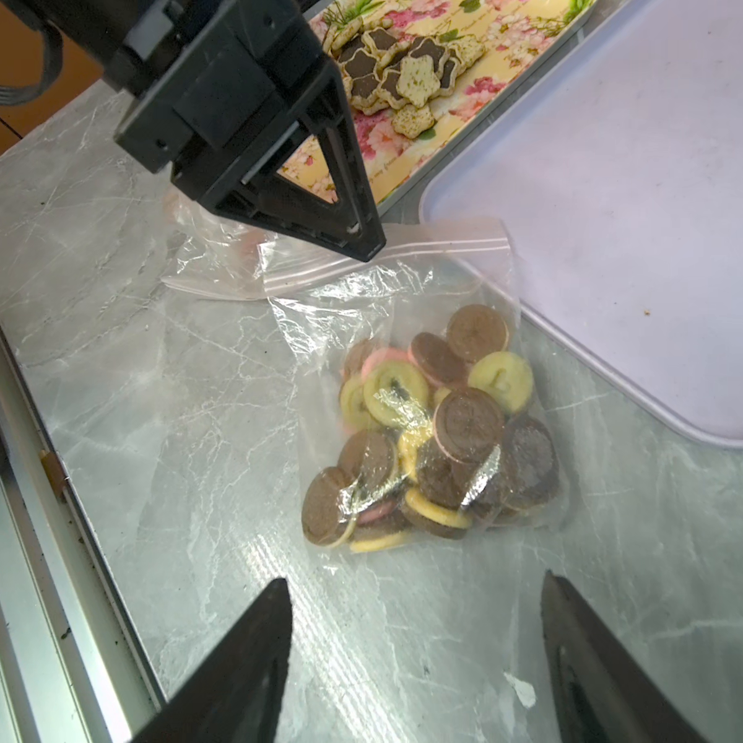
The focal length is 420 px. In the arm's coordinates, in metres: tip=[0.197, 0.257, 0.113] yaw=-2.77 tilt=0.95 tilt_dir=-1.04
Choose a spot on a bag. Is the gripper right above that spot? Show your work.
Bag: pixel (428, 452)
Spot straight below the gripper: (469, 596)
Offset right in the picture: about -0.012 m
Offset up in the picture: about 0.052 m
Picture right, in the arm's axes = (cos(yaw), sin(yaw)) = (cos(-2.77), sin(-2.77)) = (-0.932, -0.363)
Picture up, in the arm's axes = (-sin(yaw), cos(yaw)) = (0.363, -0.932)
Move = offset right * picture right + offset up * picture up = -0.012 * (-0.932, -0.363) + 0.052 * (0.363, -0.932) = (0.030, -0.044) m
New position = tip + move = (0.197, 0.257) + (0.030, -0.044) = (0.227, 0.213) m
Distance to move = sqrt(0.030^2 + (-0.044)^2) = 0.053 m
Lined up (within 0.02 m)? 0.053 >= 0.02, so no
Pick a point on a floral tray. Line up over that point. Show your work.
Floral tray: pixel (519, 29)
Spot straight below the gripper: (469, 596)
Offset right in the picture: about 0.059 m
Offset up in the picture: about 0.374 m
Picture right, in the arm's axes = (cos(yaw), sin(yaw)) = (cos(-2.77), sin(-2.77)) = (-0.932, -0.363)
Picture up, in the arm's axes = (-sin(yaw), cos(yaw)) = (0.363, -0.932)
Move = offset right * picture right + offset up * picture up = 0.059 * (-0.932, -0.363) + 0.374 * (0.363, -0.932) = (0.081, -0.370) m
New position = tip + move = (0.197, 0.257) + (0.081, -0.370) = (0.278, -0.113) m
Distance to move = sqrt(0.081^2 + (-0.370)^2) = 0.379 m
Lined up to begin with (within 0.02 m)? 0.379 >= 0.02, so no
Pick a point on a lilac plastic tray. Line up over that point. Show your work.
Lilac plastic tray: pixel (737, 168)
Spot straight below the gripper: (469, 596)
Offset right in the picture: about 0.165 m
Offset up in the picture: about 0.205 m
Picture right, in the arm's axes = (cos(yaw), sin(yaw)) = (cos(-2.77), sin(-2.77)) = (-0.932, -0.363)
Picture up, in the arm's axes = (-sin(yaw), cos(yaw)) = (0.363, -0.932)
Move = offset right * picture right + offset up * picture up = 0.165 * (-0.932, -0.363) + 0.205 * (0.363, -0.932) = (-0.079, -0.251) m
New position = tip + move = (0.197, 0.257) + (-0.079, -0.251) = (0.118, 0.006) m
Distance to move = sqrt((-0.079)^2 + (-0.251)^2) = 0.263 m
Lined up to begin with (within 0.02 m)? 0.263 >= 0.02, so no
